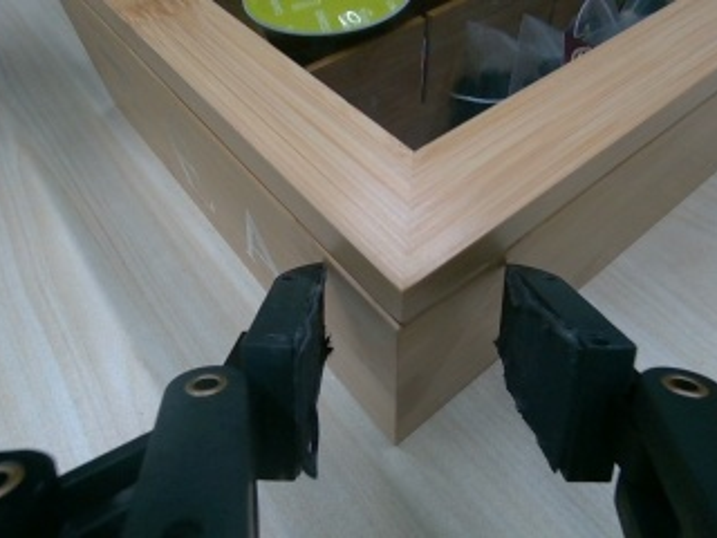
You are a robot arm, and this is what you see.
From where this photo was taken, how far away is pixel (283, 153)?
Looking through the camera, pixel (283, 153) is about 3.5 inches away.
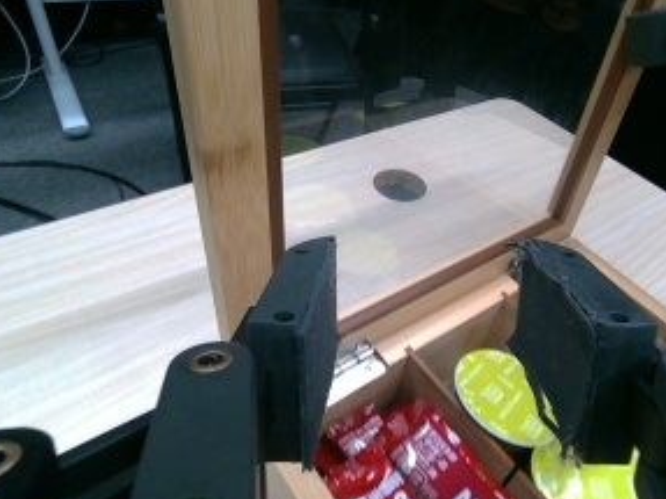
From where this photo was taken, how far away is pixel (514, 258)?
Looking through the camera, pixel (514, 258) is about 11.0 inches away.
